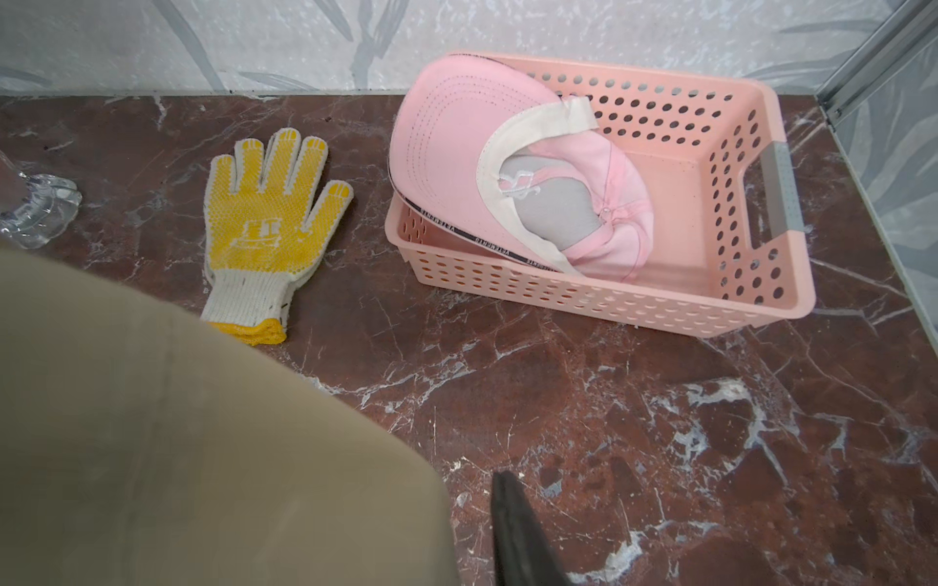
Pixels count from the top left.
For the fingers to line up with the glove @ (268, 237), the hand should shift 193 millimeters to the left.
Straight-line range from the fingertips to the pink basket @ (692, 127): 394 millimeters.
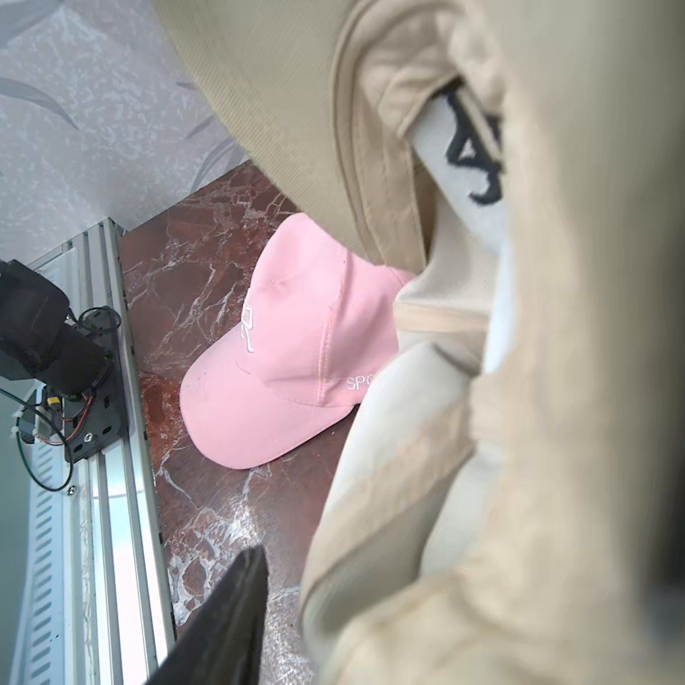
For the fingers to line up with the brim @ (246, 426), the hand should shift 90 millimeters to the left.
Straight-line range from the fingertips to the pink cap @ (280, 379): 242 millimeters.
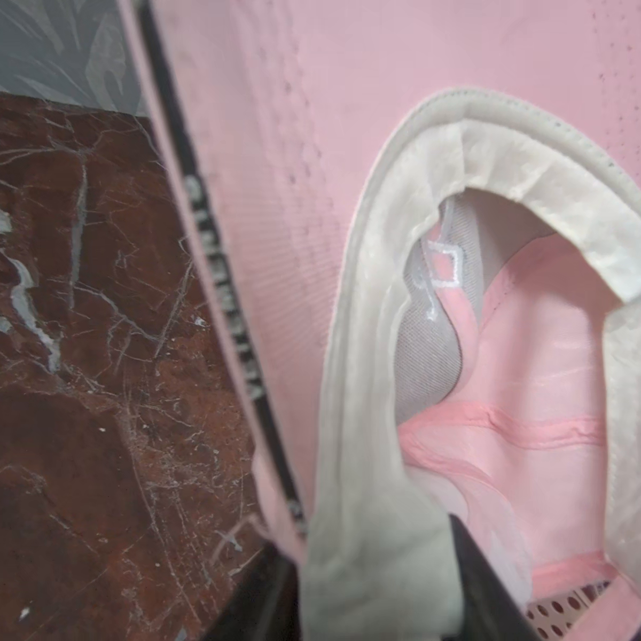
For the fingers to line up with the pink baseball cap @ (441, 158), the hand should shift 19 millimeters to the right.
